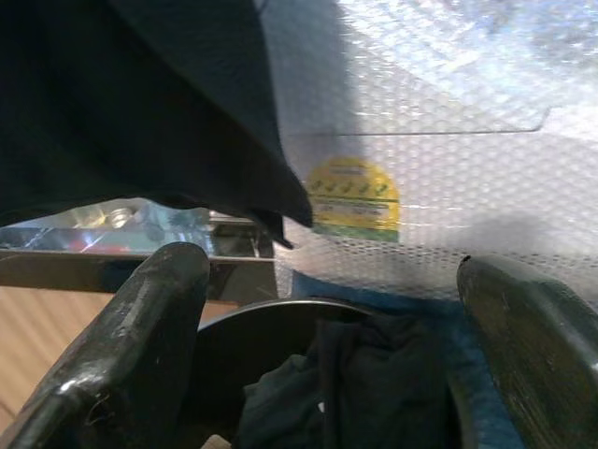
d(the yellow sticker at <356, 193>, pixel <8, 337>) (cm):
95.5
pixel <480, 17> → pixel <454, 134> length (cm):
6.9
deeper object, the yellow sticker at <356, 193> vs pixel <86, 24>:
yellow sticker at <356, 193>
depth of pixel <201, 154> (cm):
16.0
